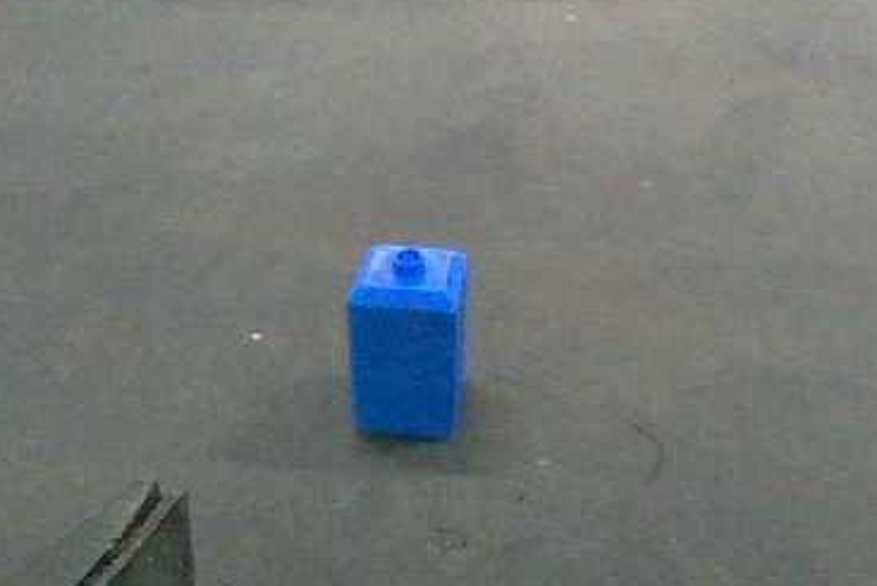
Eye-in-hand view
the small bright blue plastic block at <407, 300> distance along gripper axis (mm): 256
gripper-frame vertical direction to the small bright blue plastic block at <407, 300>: down
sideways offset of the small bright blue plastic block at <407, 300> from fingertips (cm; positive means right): -4.6
